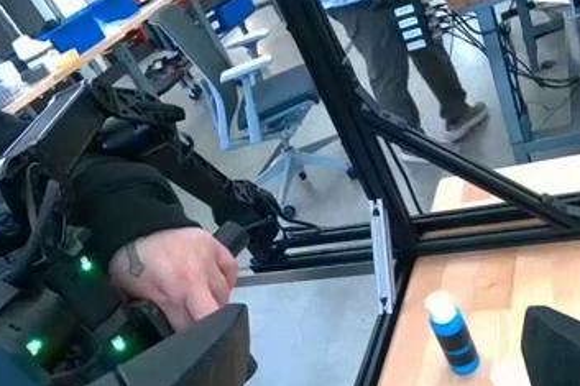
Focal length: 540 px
Q: Report fingertip-to-white cap at (439, 304) range. Measure in centimetres.
A: Approximately 44.0 cm.
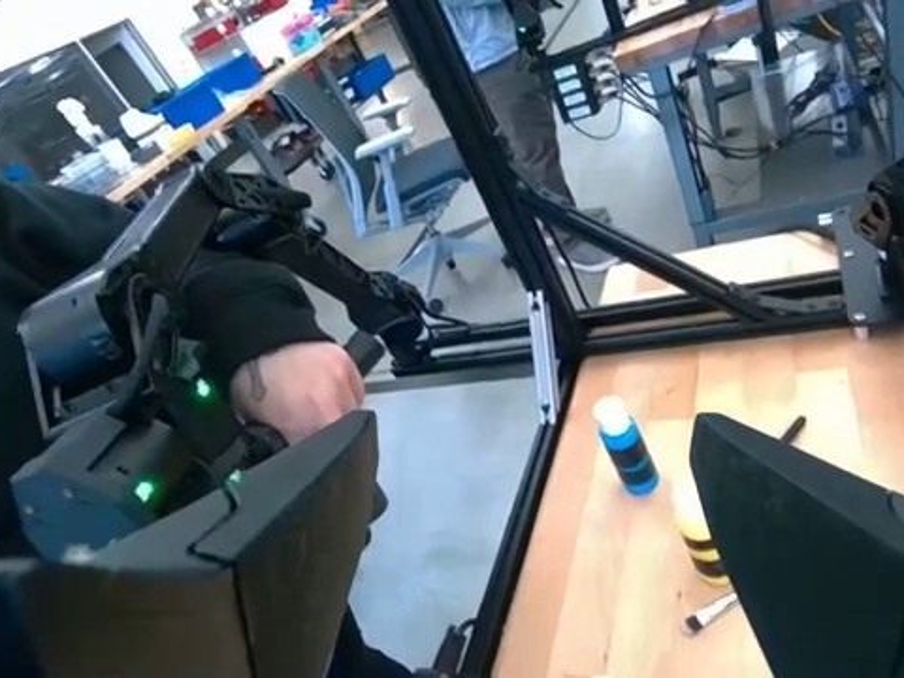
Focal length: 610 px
Q: Report fingertip-to-white cap at (613, 420) range. Measure in centimetres.
A: Approximately 43.4 cm.
